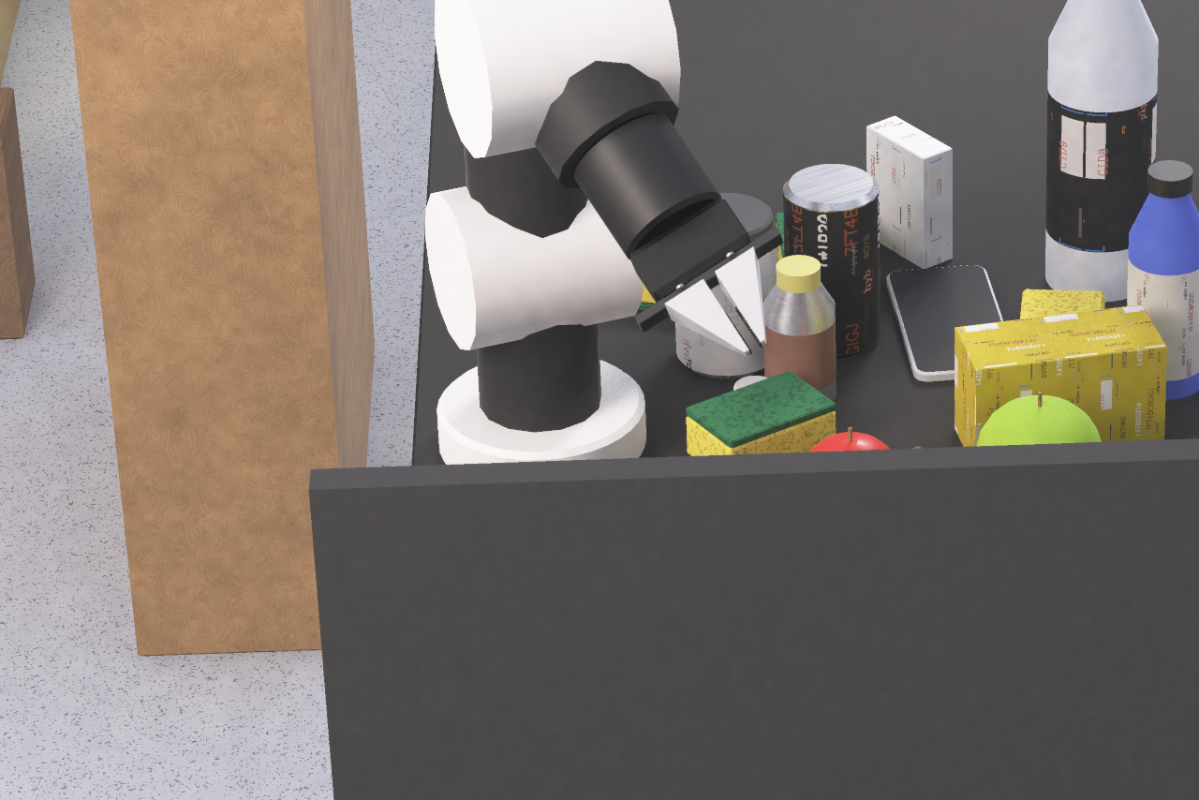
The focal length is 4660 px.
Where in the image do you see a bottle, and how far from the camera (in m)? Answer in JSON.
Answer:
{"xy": [801, 325], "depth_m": 3.143}

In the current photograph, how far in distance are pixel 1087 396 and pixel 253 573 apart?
1600 mm

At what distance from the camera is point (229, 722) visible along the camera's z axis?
4482 mm

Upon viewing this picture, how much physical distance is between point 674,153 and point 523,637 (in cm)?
38.6

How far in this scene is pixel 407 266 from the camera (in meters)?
5.253

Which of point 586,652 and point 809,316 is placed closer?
point 586,652

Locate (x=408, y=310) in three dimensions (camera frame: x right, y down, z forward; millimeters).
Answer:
(-211, -99, 5165)

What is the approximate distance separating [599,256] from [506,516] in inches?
26.78

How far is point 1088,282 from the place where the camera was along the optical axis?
129.37 inches

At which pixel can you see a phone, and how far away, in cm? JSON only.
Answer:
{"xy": [939, 313], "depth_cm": 327.0}

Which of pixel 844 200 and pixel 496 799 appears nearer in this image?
pixel 496 799

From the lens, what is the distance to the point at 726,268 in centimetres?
266.6

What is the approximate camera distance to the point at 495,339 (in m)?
3.051

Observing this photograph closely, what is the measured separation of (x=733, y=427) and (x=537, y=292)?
0.554ft

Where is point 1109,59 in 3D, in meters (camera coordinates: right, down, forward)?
(0.350, -0.233, 3.197)

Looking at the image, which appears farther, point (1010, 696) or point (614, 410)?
point (614, 410)

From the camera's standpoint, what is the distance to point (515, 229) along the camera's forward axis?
3.023 metres

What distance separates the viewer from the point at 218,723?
4481 millimetres

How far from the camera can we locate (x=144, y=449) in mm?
4462
